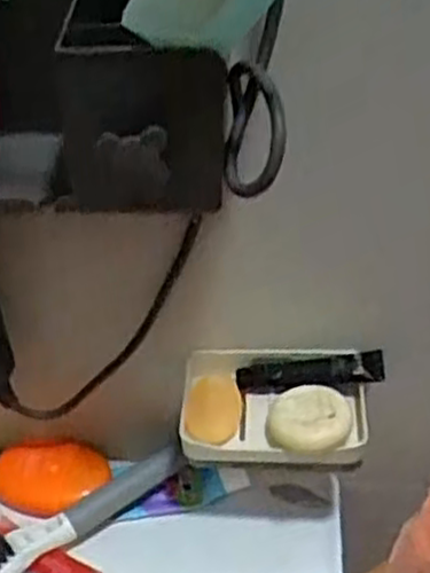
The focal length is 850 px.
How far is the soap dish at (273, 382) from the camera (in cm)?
58.3
